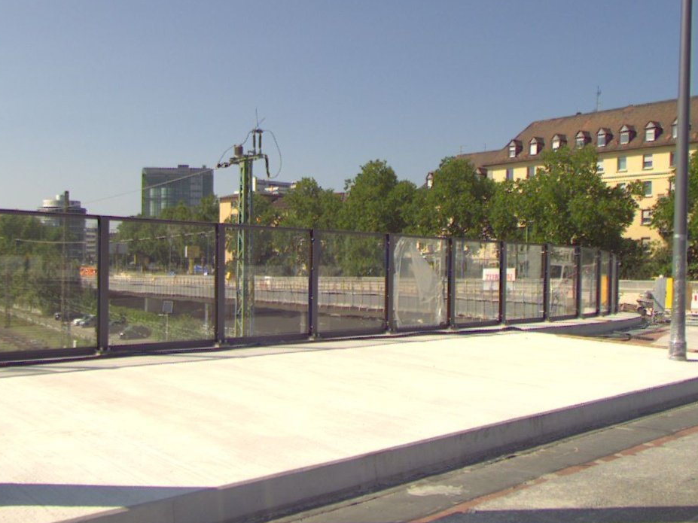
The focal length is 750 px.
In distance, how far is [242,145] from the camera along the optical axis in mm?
26508

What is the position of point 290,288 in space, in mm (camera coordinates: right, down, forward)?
(-5534, 2422, 68274)

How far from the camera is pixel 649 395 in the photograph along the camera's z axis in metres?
9.31

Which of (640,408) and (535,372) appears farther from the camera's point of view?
(535,372)

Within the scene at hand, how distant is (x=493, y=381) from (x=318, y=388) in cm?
234

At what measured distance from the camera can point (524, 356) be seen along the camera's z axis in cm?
1139

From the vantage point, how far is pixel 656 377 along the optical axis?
10143 millimetres

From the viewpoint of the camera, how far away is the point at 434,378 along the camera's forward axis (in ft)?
29.6

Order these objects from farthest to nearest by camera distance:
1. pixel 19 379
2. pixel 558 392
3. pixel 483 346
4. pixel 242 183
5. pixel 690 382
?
1. pixel 242 183
2. pixel 483 346
3. pixel 690 382
4. pixel 558 392
5. pixel 19 379

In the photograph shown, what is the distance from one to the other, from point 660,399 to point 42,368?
7.37 meters

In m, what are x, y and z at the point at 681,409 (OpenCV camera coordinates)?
(3.86, 1.68, 9.30)

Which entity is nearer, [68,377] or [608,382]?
[68,377]

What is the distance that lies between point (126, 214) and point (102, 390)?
349cm

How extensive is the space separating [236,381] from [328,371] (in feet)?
4.59

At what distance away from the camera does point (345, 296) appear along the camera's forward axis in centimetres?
6034

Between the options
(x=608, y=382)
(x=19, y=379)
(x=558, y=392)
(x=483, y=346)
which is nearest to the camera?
(x=19, y=379)

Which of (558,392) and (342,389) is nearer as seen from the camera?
(342,389)

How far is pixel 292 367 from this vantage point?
929 centimetres

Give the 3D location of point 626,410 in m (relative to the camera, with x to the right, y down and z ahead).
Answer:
(3.08, 1.62, 8.83)

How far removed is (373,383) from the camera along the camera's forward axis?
8476mm

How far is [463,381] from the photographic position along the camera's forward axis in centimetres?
893

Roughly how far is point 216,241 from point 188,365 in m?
2.58

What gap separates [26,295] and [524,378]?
6232mm
